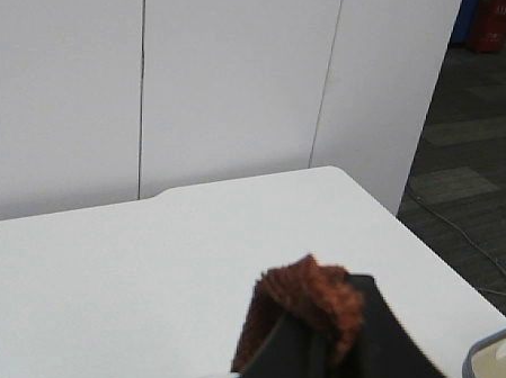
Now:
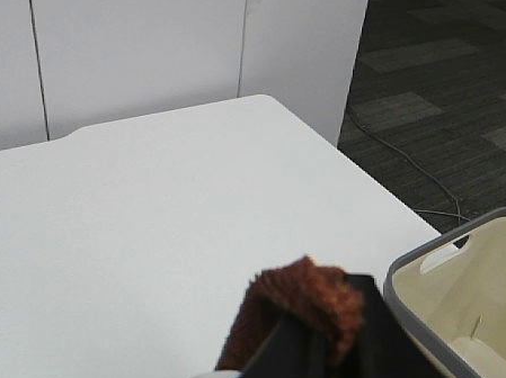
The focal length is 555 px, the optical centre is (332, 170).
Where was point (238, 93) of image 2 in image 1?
[309, 164]
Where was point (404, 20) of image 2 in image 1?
[461, 97]
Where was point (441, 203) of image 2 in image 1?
[496, 282]
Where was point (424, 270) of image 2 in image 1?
[499, 355]
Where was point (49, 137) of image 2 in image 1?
[139, 197]
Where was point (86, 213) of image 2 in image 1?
[172, 270]
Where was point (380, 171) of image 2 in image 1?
[434, 245]
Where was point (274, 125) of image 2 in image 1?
[343, 196]
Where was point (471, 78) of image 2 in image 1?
out of view
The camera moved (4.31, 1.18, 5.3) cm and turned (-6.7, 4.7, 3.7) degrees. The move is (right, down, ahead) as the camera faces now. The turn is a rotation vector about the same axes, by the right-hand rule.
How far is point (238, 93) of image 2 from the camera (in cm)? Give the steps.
Same point in image 1: (309, 164)
Lens distortion: small
With the camera's turn undone = (309, 164) rotated by (6.7, -4.7, -3.7) degrees = (260, 101)
Parallax in x = 260 - 238 = 22 px
Pixels from centre = 260 - 332 = -72 px
Depth = (focal length * move right - pixels from centre * move ahead) / parallax = (555 * 4.31 - (-72) * 5.3) / 22 = (2392.05 - (-381.6)) / 22 = 2773.65 / 22 = 126.1 cm
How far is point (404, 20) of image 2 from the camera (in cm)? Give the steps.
Same point in image 1: (461, 97)
Lens distortion: small
With the camera's turn undone = (461, 97) rotated by (6.7, -4.7, -3.7) degrees = (409, 24)
Parallax in x = 409 - 404 = 5 px, too small to triangulate
Depth by eye ≈ 401.0 cm
